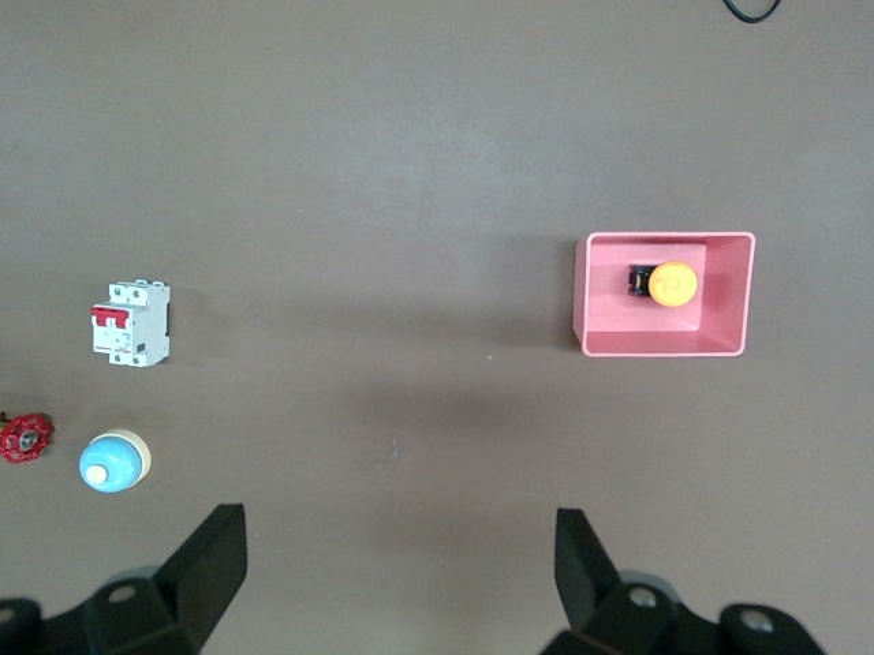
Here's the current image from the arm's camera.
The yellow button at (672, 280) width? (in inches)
~1.6 inches.
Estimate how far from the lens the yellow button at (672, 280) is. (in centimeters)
~44.3 centimeters.
